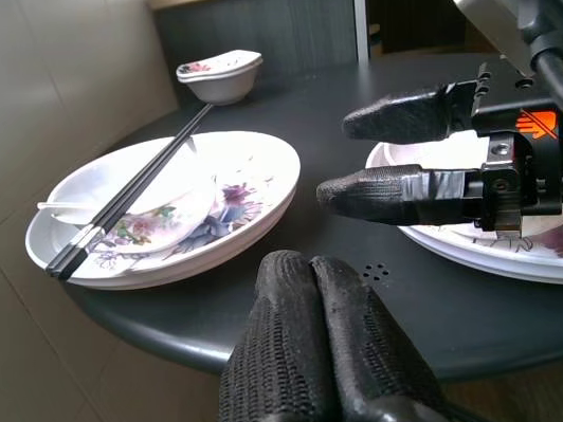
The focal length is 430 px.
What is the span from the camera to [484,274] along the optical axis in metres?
0.238

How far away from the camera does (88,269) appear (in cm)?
26.4

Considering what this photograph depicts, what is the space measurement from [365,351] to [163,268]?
20.7 centimetres

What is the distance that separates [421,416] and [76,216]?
26.9cm

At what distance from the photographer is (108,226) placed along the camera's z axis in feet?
0.812

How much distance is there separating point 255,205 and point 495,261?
184mm

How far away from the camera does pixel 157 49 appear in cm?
82.0

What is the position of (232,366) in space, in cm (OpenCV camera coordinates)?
(-0.8, 2.5, 6.8)

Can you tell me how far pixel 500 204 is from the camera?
0.153 metres

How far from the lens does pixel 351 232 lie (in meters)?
0.300

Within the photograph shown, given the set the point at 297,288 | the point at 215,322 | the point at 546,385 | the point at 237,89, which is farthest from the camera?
the point at 546,385

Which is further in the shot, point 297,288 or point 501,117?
point 501,117

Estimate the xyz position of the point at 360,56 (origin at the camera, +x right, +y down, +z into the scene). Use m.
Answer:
(0.145, -0.284, 0.792)

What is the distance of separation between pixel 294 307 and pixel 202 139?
0.365 m

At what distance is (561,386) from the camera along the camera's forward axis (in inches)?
33.21

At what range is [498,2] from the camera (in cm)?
12.7

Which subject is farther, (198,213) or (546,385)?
(546,385)

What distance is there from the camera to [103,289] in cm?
26.8

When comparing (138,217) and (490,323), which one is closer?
(490,323)

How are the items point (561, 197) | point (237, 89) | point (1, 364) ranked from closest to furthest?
point (561, 197), point (1, 364), point (237, 89)

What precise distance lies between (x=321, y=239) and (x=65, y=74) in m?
0.423

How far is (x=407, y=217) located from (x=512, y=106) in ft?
0.181

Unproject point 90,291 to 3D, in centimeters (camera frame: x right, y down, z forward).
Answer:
(-13.3, 5.6, 29.4)
